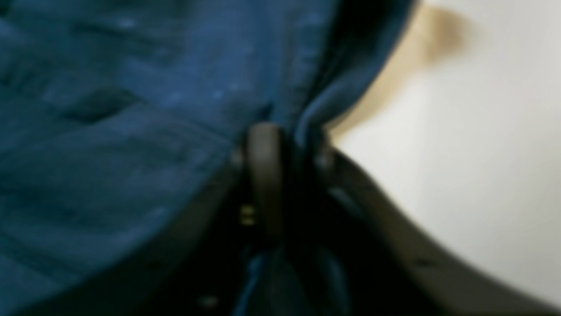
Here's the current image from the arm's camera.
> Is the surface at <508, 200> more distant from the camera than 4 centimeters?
yes
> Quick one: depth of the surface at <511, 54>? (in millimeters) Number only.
98
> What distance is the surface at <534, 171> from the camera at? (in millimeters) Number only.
95
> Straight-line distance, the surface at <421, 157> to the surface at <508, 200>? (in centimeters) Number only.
3.4
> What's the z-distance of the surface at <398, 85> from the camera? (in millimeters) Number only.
102
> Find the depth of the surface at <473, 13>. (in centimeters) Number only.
10.0
